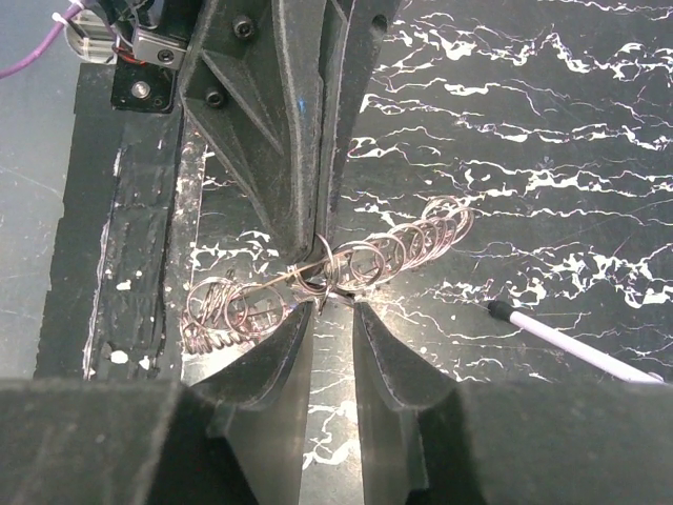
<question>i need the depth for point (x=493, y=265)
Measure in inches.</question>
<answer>18.2</answer>
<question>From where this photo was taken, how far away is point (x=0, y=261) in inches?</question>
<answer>17.6</answer>
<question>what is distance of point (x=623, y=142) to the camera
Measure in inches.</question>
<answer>19.3</answer>
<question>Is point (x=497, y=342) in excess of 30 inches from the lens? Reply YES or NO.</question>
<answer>NO.</answer>
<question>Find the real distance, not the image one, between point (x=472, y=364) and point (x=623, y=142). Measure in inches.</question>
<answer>12.7</answer>
